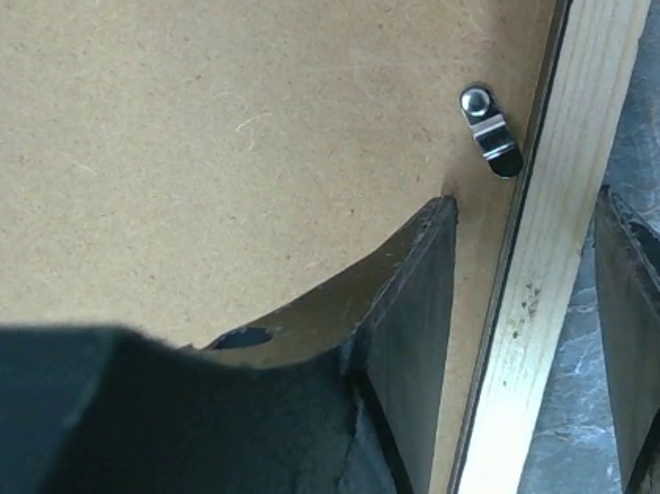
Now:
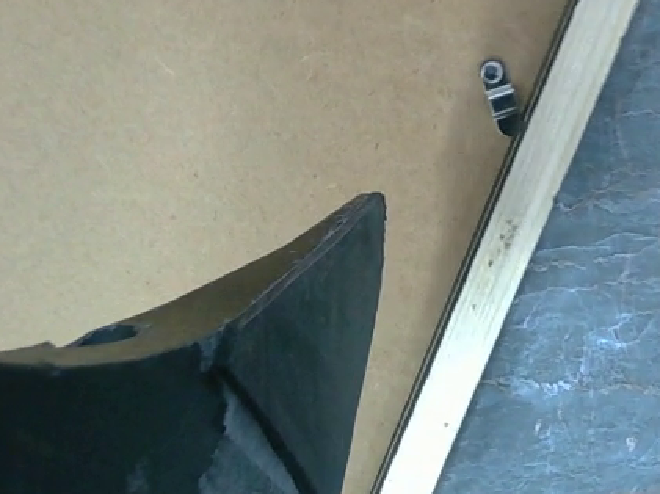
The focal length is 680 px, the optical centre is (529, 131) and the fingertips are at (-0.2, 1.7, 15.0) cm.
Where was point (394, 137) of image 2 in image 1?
[371, 199]
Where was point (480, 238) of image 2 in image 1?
[497, 312]
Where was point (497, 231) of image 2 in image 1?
[517, 299]
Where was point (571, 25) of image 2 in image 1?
[567, 34]
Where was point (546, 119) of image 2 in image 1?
[555, 157]
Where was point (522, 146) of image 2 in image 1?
[531, 193]
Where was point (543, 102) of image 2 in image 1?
[547, 136]
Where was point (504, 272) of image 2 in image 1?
[533, 342]
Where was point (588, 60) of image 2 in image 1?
[598, 75]
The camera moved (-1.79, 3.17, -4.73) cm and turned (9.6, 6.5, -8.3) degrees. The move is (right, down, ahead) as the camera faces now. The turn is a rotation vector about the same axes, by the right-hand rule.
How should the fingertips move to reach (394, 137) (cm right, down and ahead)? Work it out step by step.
Match in image 1: (371, 199)
Lens distortion: small
With the camera's turn undone = (371, 199) rotated by (-9.6, -6.5, 8.3) degrees = (264, 290)
Parallax in y = 290 - 137 = 153 px
Pixels from centre = 290 - 131 = 159 px
Depth = (focal length * move down - pixels from centre * move ahead) / parallax = (680 * 3.17 - 159 * (-4.73)) / 153 = (2155.6 - (-752.07)) / 153 = 2907.67 / 153 = 19.0 cm
Right of the camera = (x - centre x) * depth / focal length = (394 - 529) * 19.0 / 680 = -3.8 cm
Down from the camera = (y - centre y) * depth / focal length = (137 - 131) * 19.0 / 680 = 0.2 cm
Offset = (right, down, depth) - fingertips = (-3.8, 0.2, 19.0) - (-0.2, 1.7, 15.0) = (-3.6, -1.5, 4.0) cm
Between the fingers? no
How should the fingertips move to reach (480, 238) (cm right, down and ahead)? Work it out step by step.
Match in image 1: (497, 312)
Lens distortion: small
With the camera's turn undone = (497, 312) rotated by (-9.6, -6.5, 8.3) degrees = (378, 431)
Parallax in y = 431 - 238 = 193 px
Pixels from centre = 431 - 131 = 300 px
Depth = (focal length * move down - pixels from centre * move ahead) / parallax = (680 * 3.17 - 300 * (-4.73)) / 193 = (2155.6 - (-1419)) / 193 = 3574.6 / 193 = 18.5 cm
Right of the camera = (x - centre x) * depth / focal length = (480 - 529) * 18.5 / 680 = -1.3 cm
Down from the camera = (y - centre y) * depth / focal length = (238 - 131) * 18.5 / 680 = 2.9 cm
Offset = (right, down, depth) - fingertips = (-1.3, 2.9, 18.5) - (-0.2, 1.7, 15.0) = (-1.1, 1.2, 3.5) cm
Between the fingers? no
